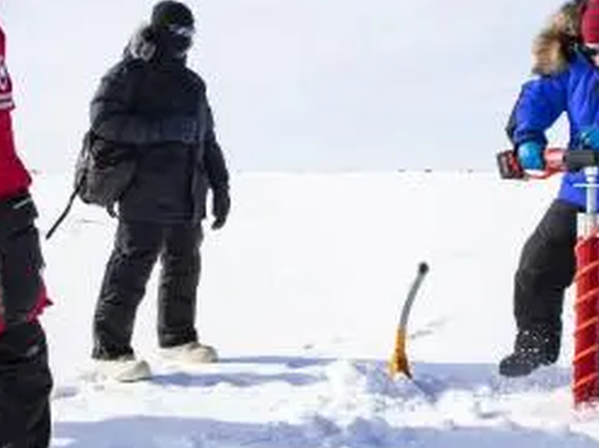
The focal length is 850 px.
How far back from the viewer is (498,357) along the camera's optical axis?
19.1ft

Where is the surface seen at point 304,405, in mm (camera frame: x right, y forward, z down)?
(33, 4569, 955)

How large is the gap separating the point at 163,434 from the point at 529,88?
283 cm

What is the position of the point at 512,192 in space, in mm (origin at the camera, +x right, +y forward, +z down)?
(5469, 21451, -810)

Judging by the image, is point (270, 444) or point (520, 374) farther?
point (520, 374)

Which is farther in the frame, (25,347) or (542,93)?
(542,93)

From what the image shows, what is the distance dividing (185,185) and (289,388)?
4.97ft

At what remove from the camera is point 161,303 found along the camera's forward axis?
5.93 meters

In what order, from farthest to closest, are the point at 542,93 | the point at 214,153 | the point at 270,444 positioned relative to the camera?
the point at 214,153 > the point at 542,93 > the point at 270,444

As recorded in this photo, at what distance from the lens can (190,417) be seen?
4507 millimetres

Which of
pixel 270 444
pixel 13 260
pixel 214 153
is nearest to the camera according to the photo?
pixel 13 260

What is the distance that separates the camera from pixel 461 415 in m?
4.36

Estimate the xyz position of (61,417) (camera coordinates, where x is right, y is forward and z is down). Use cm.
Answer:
(-123, 459, 100)

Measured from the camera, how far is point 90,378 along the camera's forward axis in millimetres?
5343

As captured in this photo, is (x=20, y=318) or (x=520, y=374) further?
(x=520, y=374)

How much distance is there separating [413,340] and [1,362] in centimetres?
418

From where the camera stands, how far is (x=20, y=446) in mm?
2722

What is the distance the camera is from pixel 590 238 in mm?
4403

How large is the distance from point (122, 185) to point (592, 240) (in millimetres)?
2895

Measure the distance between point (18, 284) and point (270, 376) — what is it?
2.90m

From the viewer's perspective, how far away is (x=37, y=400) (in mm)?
2802

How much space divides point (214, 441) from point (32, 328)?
1483mm

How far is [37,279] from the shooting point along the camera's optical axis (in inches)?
108
